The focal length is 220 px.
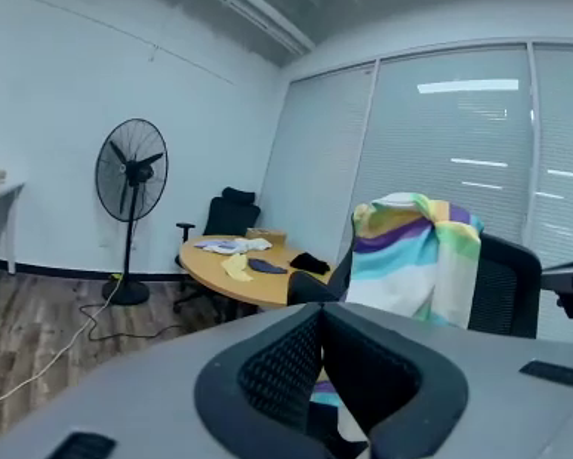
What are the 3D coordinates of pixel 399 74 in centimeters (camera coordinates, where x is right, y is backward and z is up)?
(81.1, -126.5, 112.9)

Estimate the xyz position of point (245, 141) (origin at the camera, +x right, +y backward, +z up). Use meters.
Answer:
(-0.473, -2.327, 0.953)

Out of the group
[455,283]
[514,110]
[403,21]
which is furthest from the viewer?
[403,21]

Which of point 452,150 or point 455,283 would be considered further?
point 452,150

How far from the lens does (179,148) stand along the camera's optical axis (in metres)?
1.957

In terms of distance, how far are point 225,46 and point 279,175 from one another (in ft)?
4.908

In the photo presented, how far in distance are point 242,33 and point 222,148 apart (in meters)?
1.323

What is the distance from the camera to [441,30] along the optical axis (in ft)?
3.230

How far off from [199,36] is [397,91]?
194.5cm

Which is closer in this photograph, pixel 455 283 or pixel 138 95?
pixel 455 283

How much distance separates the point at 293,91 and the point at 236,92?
623mm

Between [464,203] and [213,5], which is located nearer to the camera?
[464,203]

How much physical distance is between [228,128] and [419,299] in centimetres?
240.0

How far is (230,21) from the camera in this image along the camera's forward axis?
1.755 meters

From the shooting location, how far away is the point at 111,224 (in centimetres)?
177.6

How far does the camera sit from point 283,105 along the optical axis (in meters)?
2.228

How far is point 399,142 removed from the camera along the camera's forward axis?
4.214 ft

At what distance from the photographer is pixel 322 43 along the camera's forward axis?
1.860 m

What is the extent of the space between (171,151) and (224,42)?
4.160 ft

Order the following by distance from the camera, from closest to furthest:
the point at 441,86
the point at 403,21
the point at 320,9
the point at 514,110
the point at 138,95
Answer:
the point at 514,110 → the point at 441,86 → the point at 403,21 → the point at 138,95 → the point at 320,9

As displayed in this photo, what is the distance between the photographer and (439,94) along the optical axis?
1.066 meters

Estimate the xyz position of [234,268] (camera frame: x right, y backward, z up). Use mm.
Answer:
(-241, -1051, -184)

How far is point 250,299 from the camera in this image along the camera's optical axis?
2.796 ft
